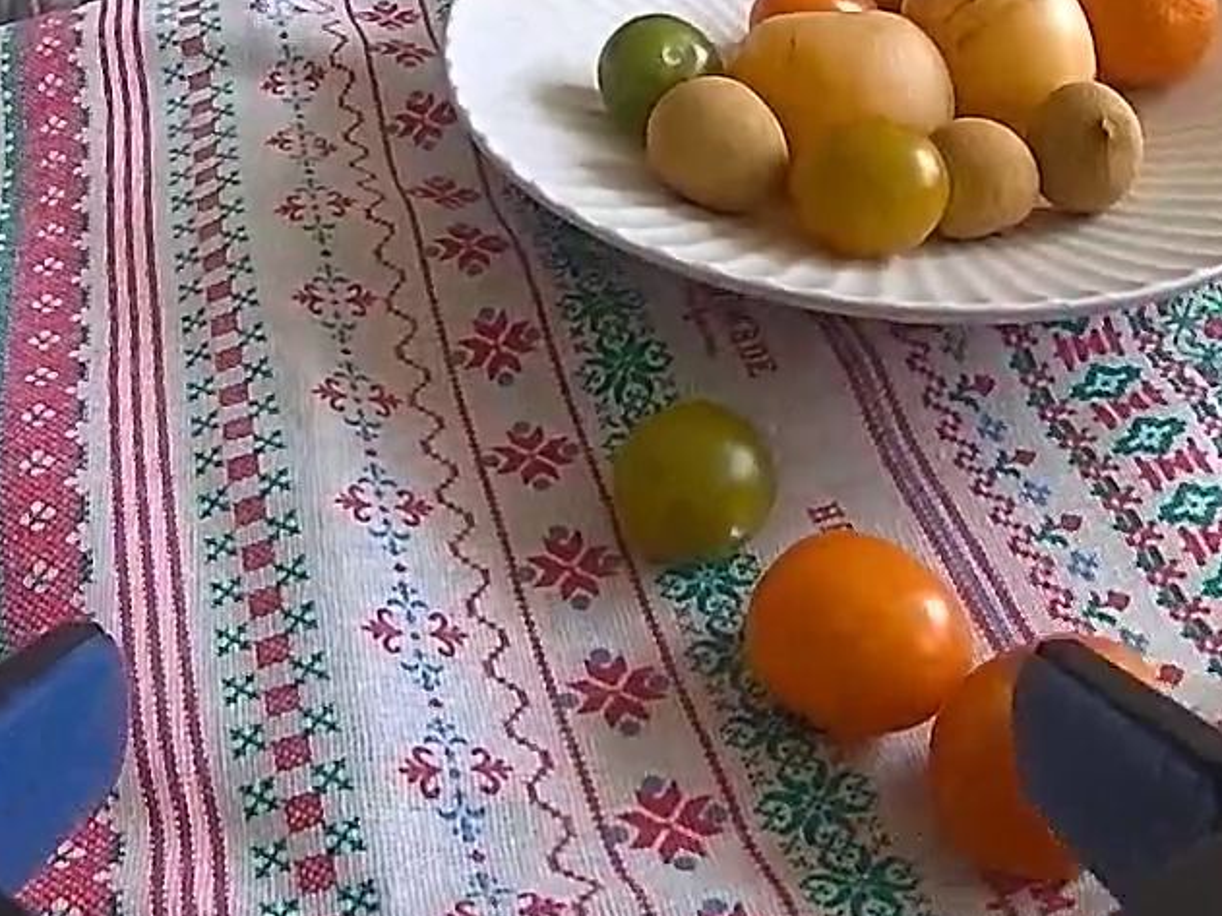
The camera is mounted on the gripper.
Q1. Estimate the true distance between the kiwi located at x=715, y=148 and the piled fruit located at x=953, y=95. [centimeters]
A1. 5.9

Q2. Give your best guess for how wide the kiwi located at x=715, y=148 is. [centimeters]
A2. 3.0

